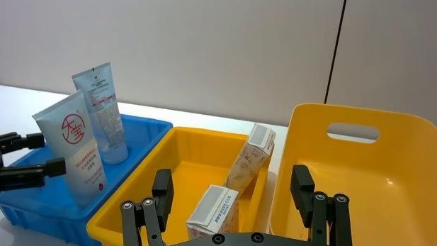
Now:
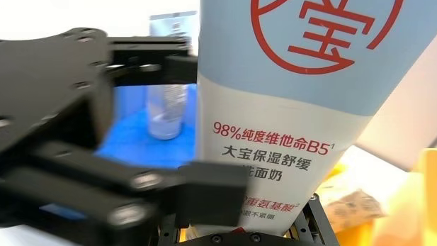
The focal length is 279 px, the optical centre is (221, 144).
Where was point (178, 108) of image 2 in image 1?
[117, 133]
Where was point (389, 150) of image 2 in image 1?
hidden
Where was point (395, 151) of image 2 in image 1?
hidden
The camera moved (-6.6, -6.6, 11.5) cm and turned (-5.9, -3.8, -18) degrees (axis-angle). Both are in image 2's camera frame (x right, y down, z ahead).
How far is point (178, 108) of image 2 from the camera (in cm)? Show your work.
Same point in image 1: (117, 133)
Lens distortion: small
Corrected for the turn = (117, 133) rotated by (5.9, 3.8, 18) degrees = (149, 76)
Disparity in y = 76 - 108 = -32 px
Pixels from centre = 76 - 144 = -68 px
Depth = (focal length * move down - pixels from centre * move ahead) / disparity = (279 * (-6.6) - (-68) * 11.5) / (-32) = (-1841.4 - (-782)) / (-32) = -1059.4 / (-32) = 33.1 cm
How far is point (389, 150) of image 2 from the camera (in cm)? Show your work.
Same point in image 1: hidden, so can't triangulate
Depth ~ 46.1 cm
